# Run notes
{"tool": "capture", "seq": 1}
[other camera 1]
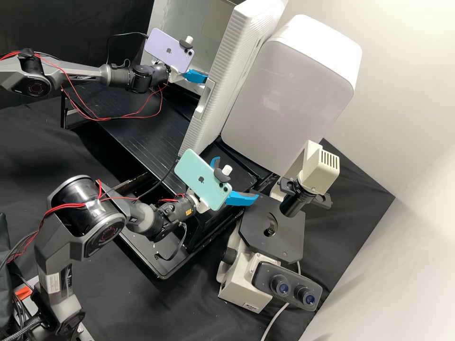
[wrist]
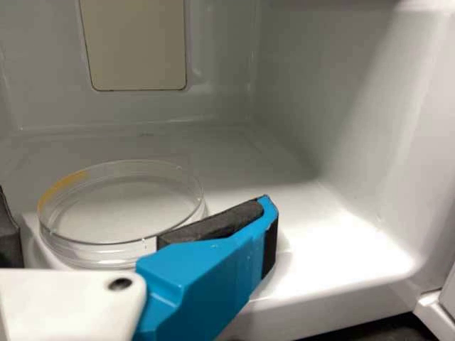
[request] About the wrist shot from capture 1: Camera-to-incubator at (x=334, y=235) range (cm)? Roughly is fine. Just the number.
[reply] 21
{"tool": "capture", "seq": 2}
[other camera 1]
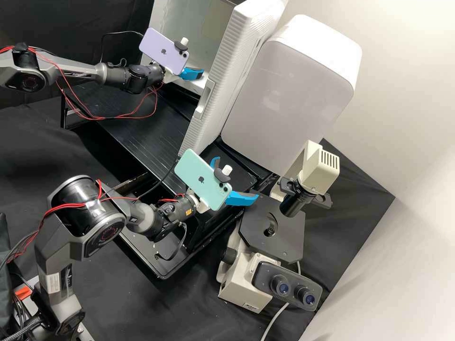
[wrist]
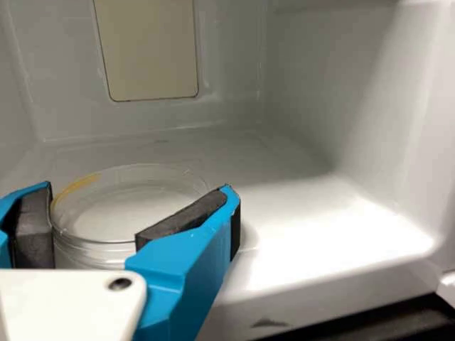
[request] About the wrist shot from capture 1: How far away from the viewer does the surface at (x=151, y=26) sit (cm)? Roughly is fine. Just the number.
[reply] 34
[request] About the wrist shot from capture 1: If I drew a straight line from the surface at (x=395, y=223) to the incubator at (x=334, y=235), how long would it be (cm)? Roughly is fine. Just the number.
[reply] 4
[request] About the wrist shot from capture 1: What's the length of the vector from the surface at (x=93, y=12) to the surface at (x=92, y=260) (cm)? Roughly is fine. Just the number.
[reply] 26
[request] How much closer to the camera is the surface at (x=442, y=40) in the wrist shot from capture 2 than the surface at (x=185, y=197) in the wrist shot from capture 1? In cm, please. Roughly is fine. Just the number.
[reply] 8
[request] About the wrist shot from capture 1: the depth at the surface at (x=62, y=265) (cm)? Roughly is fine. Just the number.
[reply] 18
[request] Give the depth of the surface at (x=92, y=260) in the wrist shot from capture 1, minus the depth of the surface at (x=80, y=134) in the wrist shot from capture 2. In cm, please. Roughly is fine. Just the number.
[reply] -20
